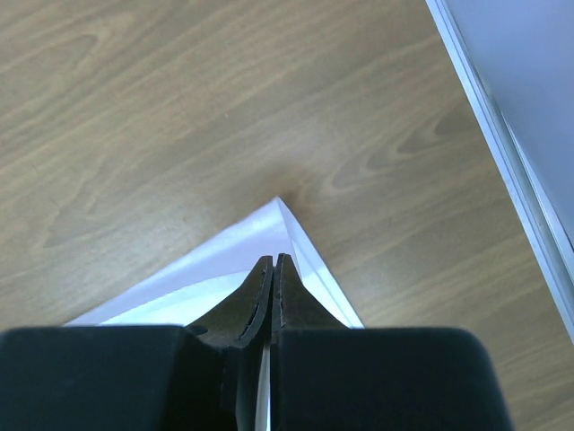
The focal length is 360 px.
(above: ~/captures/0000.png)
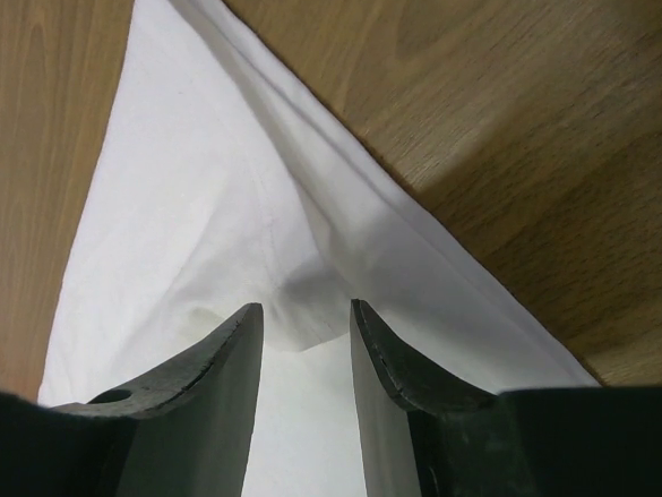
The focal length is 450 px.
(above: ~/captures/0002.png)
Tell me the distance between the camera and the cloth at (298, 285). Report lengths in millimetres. Maybe 174 mm.
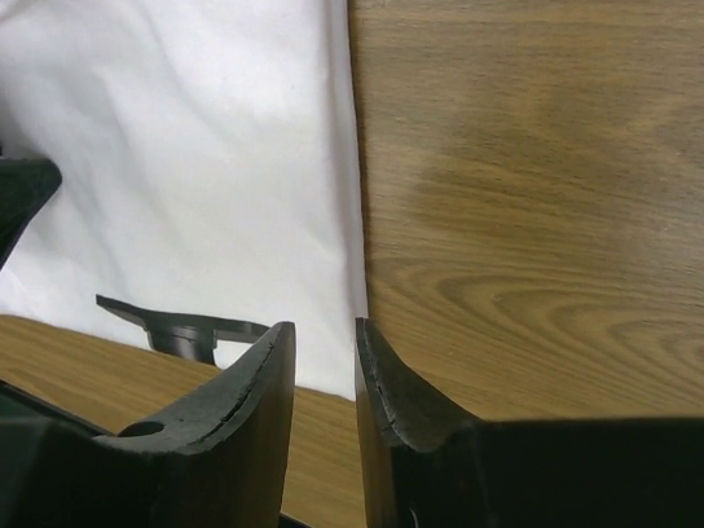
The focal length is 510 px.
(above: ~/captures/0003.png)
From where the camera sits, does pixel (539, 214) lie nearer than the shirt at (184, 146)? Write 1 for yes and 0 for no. 1
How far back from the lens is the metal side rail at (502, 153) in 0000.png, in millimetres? Roughly 258 mm from the viewpoint.
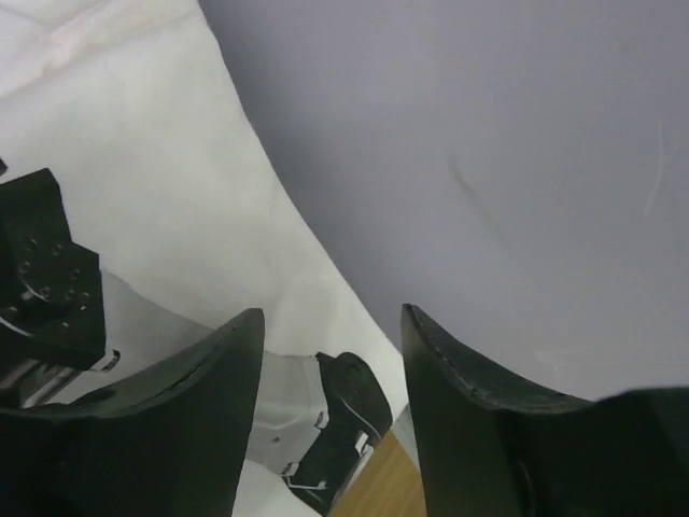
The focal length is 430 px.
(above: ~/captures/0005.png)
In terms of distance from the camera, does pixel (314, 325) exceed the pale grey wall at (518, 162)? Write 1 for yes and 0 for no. 1
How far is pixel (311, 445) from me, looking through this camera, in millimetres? Estimated at 171 mm.
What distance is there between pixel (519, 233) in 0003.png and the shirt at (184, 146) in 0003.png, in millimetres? It comes to 131 mm.
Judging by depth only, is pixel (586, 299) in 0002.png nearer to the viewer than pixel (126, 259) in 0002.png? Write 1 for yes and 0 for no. 1
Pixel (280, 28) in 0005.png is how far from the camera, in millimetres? Approximately 164 mm.
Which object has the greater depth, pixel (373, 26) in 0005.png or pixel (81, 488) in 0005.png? Pixel (373, 26) in 0005.png sits farther back.
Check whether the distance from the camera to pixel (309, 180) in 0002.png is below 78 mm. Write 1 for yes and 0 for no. 0
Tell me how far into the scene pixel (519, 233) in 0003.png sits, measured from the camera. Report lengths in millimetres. Estimated at 174 mm.
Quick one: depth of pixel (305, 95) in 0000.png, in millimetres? I'd say 239 mm.
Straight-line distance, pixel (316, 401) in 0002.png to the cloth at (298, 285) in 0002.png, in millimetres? Roughly 56 mm in a straight line.
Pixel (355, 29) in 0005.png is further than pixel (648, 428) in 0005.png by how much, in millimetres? By about 112 mm.
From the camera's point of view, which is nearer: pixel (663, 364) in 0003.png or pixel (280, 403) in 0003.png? Pixel (280, 403) in 0003.png is closer to the camera.
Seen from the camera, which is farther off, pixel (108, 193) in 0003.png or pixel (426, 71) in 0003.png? Looks like pixel (108, 193) in 0003.png.
